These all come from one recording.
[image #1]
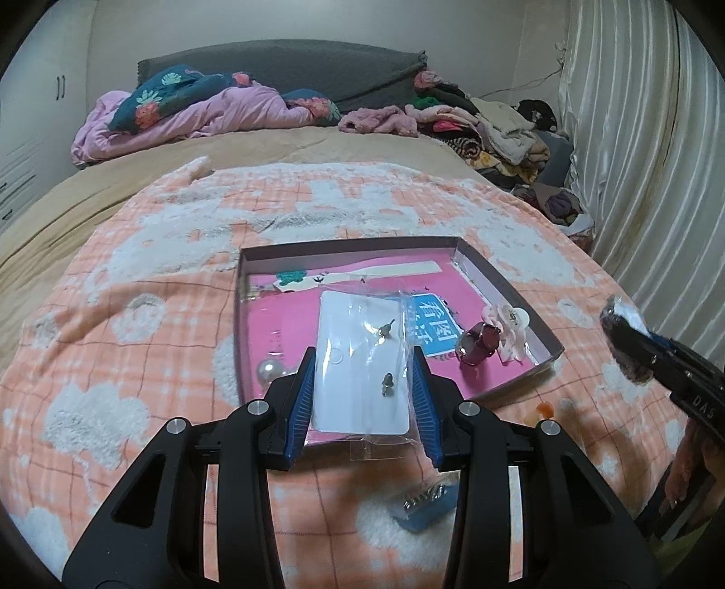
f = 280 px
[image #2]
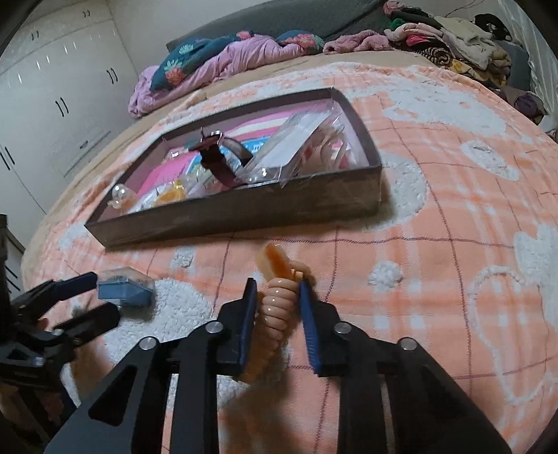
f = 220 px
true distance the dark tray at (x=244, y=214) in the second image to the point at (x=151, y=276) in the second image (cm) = 9.7
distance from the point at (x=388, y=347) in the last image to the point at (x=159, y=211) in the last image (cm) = 16.9
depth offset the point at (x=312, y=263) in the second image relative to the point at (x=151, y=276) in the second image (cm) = -2.8
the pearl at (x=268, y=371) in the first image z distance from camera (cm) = 18.6
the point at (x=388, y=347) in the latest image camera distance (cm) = 6.8
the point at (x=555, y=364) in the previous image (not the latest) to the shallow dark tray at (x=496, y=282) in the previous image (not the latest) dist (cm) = 13.2
